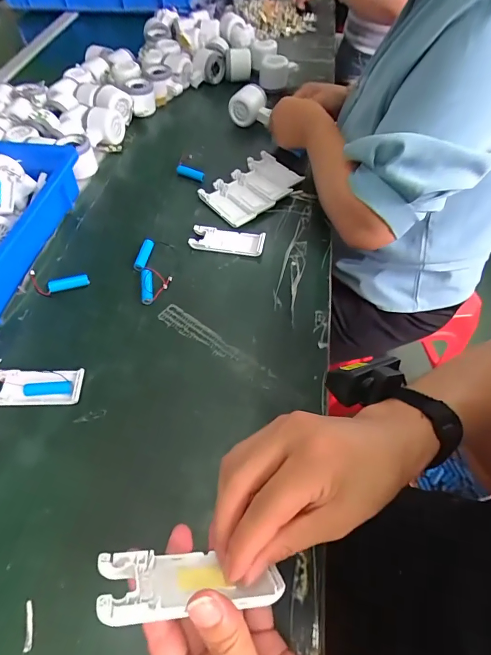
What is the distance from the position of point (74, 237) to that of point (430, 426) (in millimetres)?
519

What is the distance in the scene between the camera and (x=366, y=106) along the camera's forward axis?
553mm

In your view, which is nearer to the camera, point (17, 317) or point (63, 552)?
point (63, 552)

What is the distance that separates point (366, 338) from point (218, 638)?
59.7 cm

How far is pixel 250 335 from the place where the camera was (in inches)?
18.33

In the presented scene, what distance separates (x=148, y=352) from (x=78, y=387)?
88 millimetres

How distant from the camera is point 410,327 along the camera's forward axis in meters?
0.710

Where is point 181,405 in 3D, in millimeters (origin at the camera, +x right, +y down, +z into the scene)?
(-69, 84, 406)

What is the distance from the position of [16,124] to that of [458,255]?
807mm

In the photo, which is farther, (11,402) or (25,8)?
(25,8)

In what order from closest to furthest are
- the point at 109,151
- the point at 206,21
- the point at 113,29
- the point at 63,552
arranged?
the point at 63,552 < the point at 109,151 < the point at 206,21 < the point at 113,29

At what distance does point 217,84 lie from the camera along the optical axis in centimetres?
86.8

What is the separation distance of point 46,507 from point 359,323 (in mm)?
557

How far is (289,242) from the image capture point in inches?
21.87

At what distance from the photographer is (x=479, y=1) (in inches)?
14.56

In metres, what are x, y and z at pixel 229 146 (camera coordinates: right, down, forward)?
(-0.033, -0.356, 0.749)

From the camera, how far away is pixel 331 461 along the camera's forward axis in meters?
0.220

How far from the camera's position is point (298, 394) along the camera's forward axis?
0.416 metres

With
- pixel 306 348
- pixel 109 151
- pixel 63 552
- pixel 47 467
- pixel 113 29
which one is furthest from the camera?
pixel 113 29

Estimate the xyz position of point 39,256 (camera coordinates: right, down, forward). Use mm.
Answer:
(-287, -99, 510)

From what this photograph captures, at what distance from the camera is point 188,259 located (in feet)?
1.754

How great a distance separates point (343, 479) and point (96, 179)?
2.061ft

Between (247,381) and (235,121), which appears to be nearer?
(247,381)
